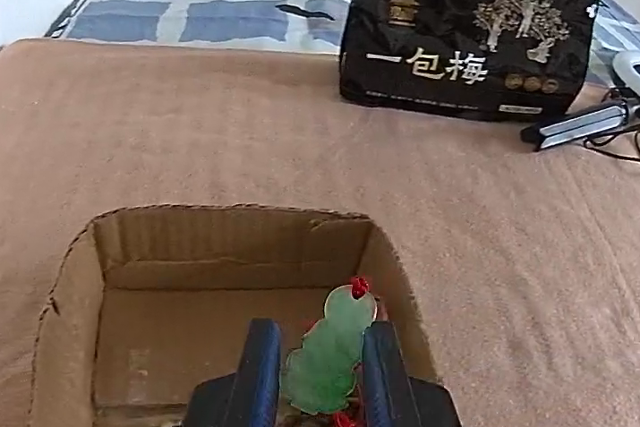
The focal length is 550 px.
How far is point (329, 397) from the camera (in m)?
0.122
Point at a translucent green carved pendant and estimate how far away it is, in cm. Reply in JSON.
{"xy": [329, 362], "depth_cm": 12.0}
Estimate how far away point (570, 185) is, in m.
0.464
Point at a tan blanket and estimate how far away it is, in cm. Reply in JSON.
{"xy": [495, 259], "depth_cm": 38.2}
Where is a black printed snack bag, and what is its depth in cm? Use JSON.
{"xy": [468, 44], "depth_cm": 47.0}
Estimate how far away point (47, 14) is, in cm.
60.5
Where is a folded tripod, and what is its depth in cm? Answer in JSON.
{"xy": [587, 123], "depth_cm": 51.3}
